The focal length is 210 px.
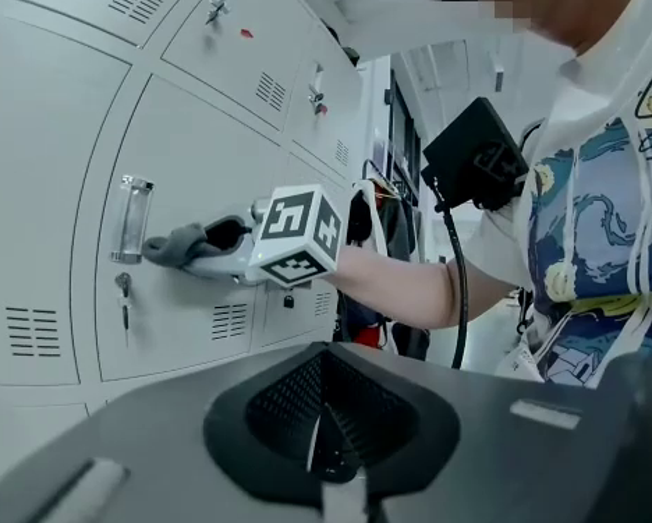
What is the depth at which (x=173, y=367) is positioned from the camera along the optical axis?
27.3 cm

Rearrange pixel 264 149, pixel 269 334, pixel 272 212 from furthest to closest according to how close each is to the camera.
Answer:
pixel 269 334 → pixel 264 149 → pixel 272 212

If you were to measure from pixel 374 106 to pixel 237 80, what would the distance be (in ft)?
6.770

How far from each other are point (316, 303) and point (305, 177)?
33.0 cm

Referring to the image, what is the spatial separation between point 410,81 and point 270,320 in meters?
4.789

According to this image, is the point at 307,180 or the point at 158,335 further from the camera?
the point at 307,180

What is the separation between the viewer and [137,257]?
0.725 ft

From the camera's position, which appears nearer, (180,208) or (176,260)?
(176,260)

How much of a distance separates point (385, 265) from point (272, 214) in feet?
0.571

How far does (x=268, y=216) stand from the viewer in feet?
0.702

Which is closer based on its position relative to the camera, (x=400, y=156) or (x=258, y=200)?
(x=258, y=200)

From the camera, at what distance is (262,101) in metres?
0.330

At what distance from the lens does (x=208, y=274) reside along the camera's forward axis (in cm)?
25.3

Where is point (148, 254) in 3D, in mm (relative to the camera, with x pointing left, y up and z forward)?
(202, 4, 198)

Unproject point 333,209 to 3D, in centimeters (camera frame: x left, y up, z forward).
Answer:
(-0.8, 5.7, 22.7)

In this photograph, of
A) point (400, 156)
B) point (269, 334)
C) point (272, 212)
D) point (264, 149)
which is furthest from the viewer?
point (400, 156)

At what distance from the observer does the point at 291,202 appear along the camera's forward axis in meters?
0.208

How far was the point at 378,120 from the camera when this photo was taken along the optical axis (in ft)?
6.164

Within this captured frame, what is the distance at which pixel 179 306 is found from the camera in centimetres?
27.8

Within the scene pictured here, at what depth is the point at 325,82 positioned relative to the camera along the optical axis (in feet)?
1.529

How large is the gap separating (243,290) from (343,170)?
1.467ft

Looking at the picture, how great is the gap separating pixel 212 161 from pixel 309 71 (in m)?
0.376

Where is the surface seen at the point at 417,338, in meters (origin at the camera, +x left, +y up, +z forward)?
(-0.659, -0.566, 1.436)
